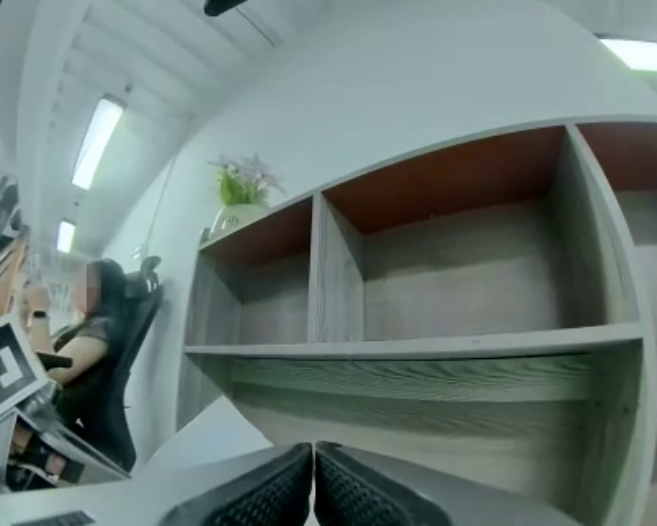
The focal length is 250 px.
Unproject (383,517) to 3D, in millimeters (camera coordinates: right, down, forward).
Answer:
(18, 74, 49)

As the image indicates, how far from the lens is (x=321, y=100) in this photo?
725mm

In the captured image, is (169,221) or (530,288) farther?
(169,221)

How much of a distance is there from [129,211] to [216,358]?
2508 mm

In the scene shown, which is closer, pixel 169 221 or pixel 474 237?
pixel 474 237

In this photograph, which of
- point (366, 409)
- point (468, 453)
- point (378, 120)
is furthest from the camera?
point (378, 120)

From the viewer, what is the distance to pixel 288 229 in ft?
1.379

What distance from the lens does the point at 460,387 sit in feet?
0.845

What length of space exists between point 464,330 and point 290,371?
0.941ft

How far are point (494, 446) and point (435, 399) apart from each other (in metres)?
0.097

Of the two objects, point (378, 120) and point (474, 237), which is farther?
point (378, 120)

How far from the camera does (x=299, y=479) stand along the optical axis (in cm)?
7.7

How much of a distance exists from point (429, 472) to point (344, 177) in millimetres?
318

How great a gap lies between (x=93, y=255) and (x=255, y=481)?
4.458m

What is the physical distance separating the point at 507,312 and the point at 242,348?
0.356 metres

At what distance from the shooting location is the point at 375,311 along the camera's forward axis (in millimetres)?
374

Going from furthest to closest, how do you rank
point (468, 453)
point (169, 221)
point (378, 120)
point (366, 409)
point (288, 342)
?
point (169, 221)
point (378, 120)
point (288, 342)
point (366, 409)
point (468, 453)

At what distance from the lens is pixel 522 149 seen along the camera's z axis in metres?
0.237

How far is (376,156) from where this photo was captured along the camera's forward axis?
1.653 ft

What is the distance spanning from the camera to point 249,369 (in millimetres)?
450

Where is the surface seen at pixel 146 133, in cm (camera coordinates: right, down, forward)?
(-148.9, -116.9, 175.3)

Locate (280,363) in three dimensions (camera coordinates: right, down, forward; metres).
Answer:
(-0.087, 0.178, 0.411)

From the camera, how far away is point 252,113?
100.5 cm
